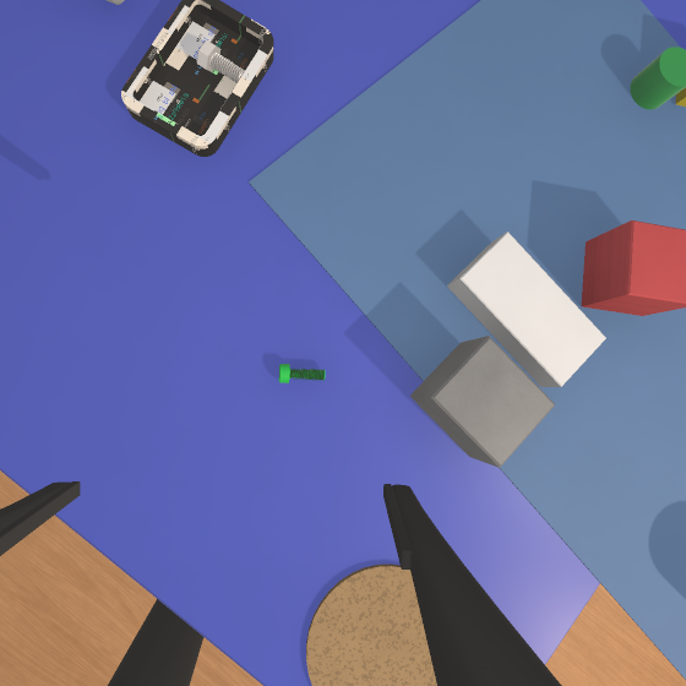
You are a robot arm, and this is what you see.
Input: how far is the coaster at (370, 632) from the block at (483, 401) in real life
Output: Roughly 0.17 metres.
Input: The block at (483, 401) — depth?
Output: Roughly 0.28 metres.
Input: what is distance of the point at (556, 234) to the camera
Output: Roughly 0.35 metres.
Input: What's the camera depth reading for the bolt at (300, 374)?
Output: Roughly 0.31 metres.
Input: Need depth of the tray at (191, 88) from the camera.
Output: Roughly 0.32 metres.
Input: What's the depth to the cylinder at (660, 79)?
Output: Roughly 0.35 metres.
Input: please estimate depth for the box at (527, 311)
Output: Roughly 0.32 metres.
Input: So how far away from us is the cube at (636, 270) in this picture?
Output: Roughly 0.30 metres.
